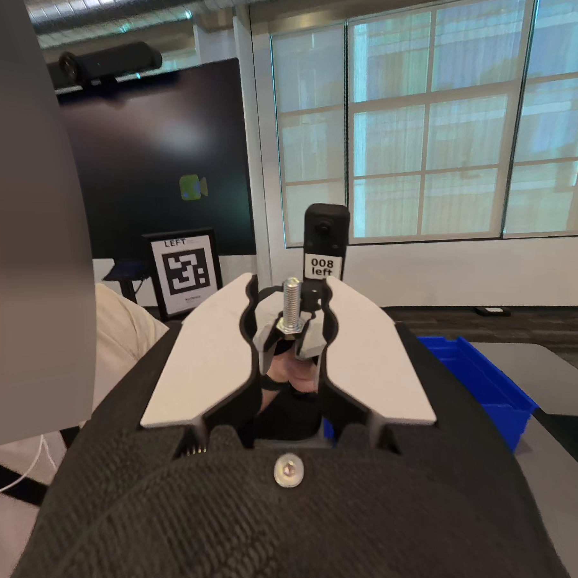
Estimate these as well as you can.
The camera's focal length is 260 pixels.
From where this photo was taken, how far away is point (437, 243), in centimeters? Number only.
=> 266.4
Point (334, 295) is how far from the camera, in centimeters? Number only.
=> 11.0
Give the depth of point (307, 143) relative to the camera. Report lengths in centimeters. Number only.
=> 274.0
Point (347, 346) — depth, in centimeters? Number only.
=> 8.4
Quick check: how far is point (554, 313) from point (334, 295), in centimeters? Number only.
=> 363.7
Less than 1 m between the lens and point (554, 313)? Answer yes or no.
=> No
